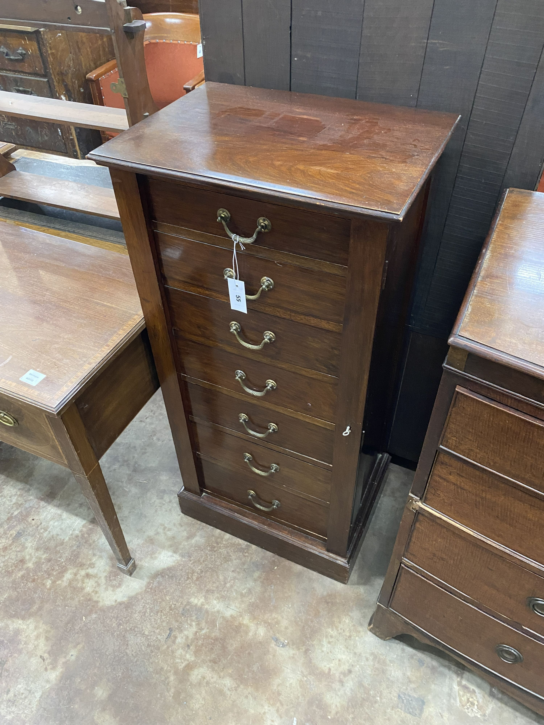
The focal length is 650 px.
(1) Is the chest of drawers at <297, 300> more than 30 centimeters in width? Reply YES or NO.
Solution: YES.
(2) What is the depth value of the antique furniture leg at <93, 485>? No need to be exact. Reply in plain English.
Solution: It's 157 centimeters away.
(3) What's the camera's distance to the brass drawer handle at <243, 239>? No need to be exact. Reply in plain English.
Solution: Looks like 123 centimeters.
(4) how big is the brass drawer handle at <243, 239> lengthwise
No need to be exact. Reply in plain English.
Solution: About 10 centimeters.
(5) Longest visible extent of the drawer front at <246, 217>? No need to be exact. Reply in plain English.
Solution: I make the drawer front at <246, 217> about 38 centimeters.
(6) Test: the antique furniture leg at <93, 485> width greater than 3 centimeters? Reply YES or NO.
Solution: YES.
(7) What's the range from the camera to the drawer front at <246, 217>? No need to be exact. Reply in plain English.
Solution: 122 centimeters from the camera.
